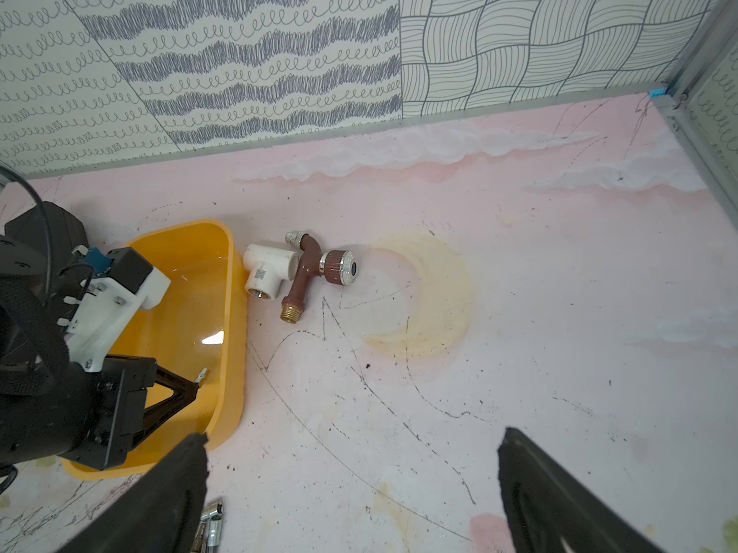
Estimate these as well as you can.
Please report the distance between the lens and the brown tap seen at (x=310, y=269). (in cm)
About 36.5 cm.
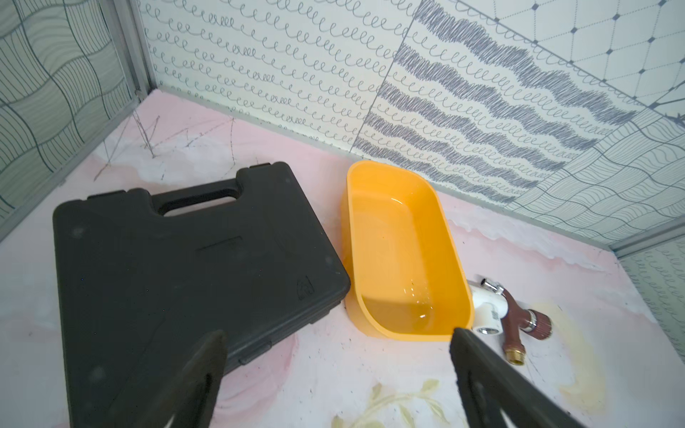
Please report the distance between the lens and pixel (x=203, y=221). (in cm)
About 24.7 cm.
